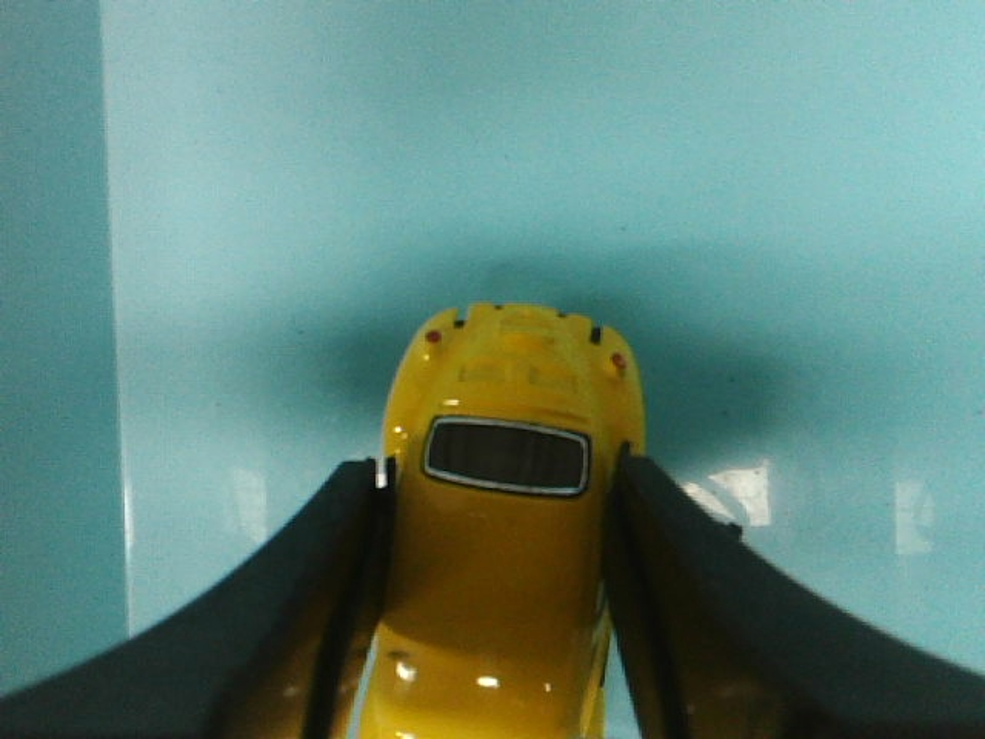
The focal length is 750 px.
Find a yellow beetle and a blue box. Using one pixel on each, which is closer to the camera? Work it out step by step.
Yellow beetle: pixel (507, 522), depth ~ 11.1 cm
Blue box: pixel (462, 170), depth ~ 16.9 cm
Depths: 11.1 < 16.9
Closer to the camera: yellow beetle
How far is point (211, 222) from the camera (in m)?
0.174
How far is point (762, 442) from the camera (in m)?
0.168
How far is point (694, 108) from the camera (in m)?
0.165
